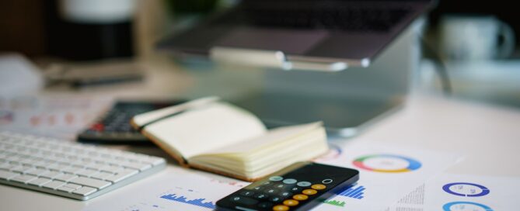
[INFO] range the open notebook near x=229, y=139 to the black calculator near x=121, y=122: 130 millimeters
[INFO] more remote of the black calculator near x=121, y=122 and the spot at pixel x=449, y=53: the spot at pixel x=449, y=53
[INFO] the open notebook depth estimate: 841 millimeters
